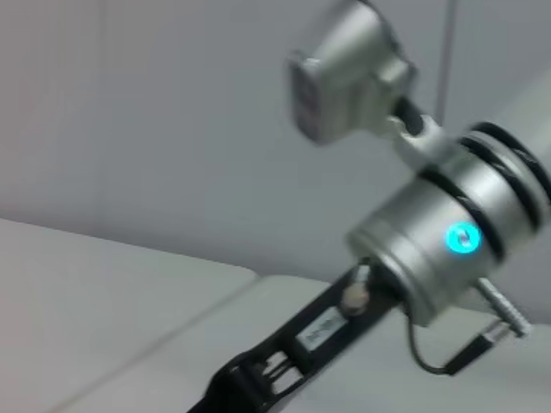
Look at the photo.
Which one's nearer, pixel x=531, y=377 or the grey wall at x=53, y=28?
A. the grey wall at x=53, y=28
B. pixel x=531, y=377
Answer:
B.
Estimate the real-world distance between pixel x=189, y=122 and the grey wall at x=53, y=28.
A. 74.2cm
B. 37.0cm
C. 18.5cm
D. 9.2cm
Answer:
C.
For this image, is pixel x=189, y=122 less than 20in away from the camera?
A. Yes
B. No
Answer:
B.
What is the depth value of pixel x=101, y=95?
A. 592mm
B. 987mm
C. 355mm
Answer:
B.
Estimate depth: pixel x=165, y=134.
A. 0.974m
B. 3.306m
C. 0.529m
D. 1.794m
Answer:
A.
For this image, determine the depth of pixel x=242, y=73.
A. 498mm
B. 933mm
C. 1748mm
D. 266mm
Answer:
B.
